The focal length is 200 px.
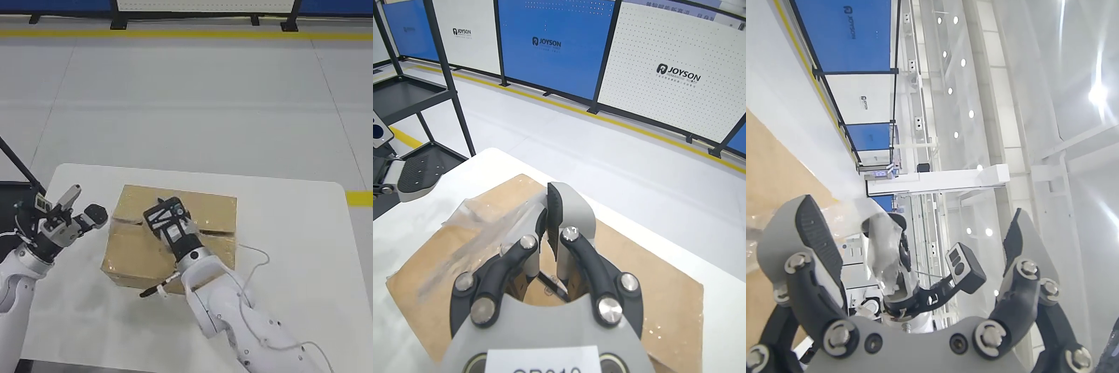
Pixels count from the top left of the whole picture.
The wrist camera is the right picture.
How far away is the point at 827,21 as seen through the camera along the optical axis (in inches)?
82.12

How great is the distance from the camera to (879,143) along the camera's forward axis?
519.5 centimetres

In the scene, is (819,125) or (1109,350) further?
(819,125)

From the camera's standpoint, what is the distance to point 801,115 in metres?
2.24

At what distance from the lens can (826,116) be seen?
3164mm

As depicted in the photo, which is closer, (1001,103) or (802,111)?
(802,111)

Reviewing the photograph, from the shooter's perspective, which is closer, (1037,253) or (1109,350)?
(1037,253)

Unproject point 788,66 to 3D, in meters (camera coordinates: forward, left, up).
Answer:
(1.974, 1.471, 1.238)

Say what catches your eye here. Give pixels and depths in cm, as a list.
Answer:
- lifted tape [883,244]: 25.0 cm

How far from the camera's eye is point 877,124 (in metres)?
4.25

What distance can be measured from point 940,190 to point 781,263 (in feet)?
26.14

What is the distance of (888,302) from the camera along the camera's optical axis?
27.8 centimetres

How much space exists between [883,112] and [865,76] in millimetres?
946

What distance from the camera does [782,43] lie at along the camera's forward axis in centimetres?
185.0

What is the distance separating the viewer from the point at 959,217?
9849 millimetres

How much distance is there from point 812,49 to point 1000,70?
25.924ft

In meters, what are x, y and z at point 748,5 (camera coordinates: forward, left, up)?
(1.312, 1.326, 1.326)

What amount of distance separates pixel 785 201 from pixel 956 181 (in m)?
8.02
